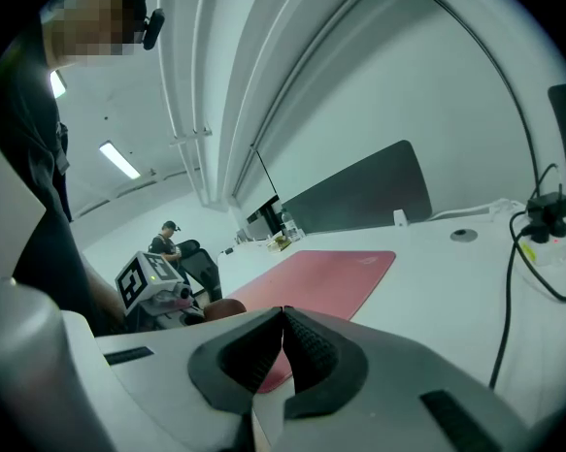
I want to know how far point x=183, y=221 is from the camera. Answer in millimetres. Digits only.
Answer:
2917
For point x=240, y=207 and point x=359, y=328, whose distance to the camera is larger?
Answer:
point x=240, y=207
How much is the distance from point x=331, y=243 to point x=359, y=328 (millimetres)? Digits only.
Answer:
531
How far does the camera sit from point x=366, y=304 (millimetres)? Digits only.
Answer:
212
